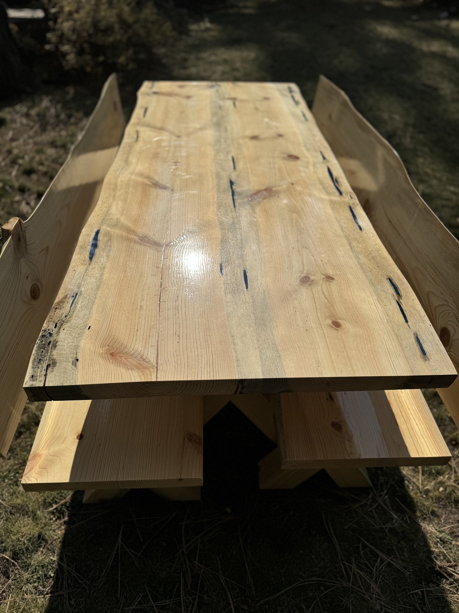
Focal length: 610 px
Could you work out the distance between the bench seat plank @ <118, 445> and the bench support leg @ <301, 475>? Answer: 0.41m
please estimate depth for the bench support leg @ <301, 475> Answer: 1.31m
Need the camera-distance difference: point <214, 505> minus the bench seat plank @ <118, 445>. Answer: 0.23m
